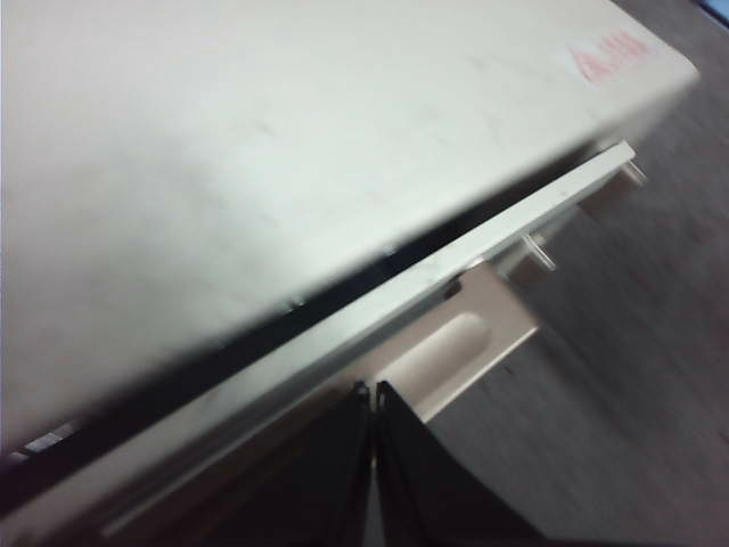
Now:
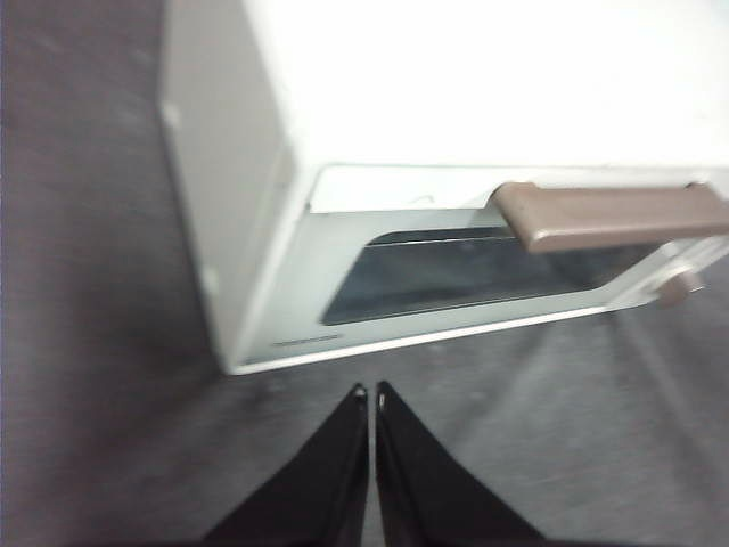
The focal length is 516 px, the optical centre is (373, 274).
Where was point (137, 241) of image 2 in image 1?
out of view
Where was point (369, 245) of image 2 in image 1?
out of view
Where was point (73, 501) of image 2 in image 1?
out of view
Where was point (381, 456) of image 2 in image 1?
on the gripper
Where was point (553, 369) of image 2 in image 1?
hidden
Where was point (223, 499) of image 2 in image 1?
out of view
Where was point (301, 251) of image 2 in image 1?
out of view
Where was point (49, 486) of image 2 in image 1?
out of view
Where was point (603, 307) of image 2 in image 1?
hidden
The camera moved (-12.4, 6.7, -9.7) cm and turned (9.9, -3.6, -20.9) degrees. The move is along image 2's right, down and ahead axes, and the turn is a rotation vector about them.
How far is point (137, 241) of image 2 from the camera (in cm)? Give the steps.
Same point in image 1: out of view, so can't triangulate
Depth ≈ 34.5 cm
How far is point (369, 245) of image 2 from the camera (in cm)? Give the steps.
Same point in image 1: out of view, so can't triangulate
Depth ≈ 23.3 cm
